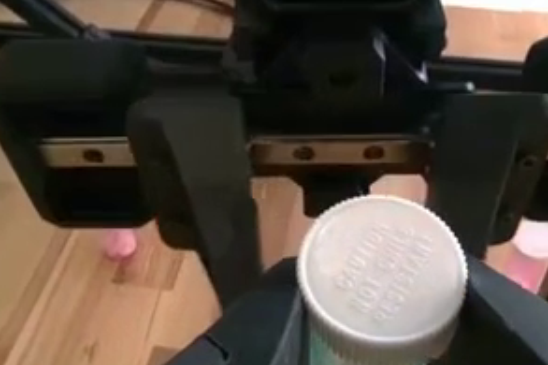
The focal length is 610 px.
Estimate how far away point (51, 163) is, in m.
0.167
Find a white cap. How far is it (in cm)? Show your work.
Location: (380, 266)
Edges: (300, 280), (464, 280)
Size in pixels = 464 - 300 = 164 px
Physical size: about 2.5 cm
Distance from the camera = focal length * physical size / size in pixels = 610 * 2.5 / 164 = 9.3 cm
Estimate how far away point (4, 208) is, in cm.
45.2
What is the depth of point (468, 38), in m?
0.588
